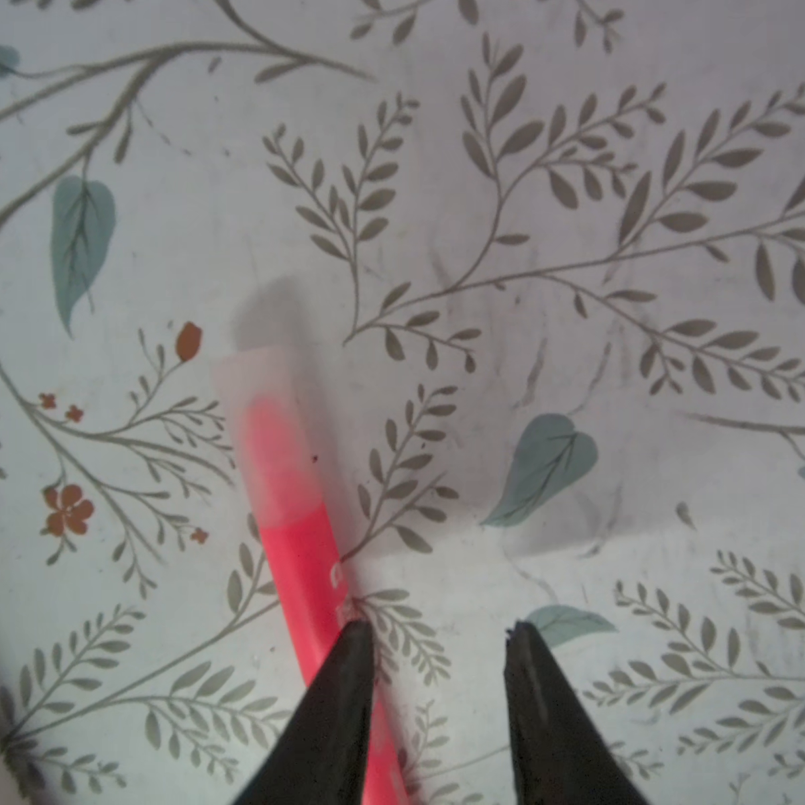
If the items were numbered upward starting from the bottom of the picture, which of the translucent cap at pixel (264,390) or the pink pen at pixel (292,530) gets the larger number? The translucent cap.
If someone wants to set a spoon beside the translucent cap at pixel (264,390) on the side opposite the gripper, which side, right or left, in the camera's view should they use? Left.
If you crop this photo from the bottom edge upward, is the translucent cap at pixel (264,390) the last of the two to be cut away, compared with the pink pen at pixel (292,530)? Yes.
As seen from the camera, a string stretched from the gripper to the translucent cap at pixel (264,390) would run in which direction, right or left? Left.
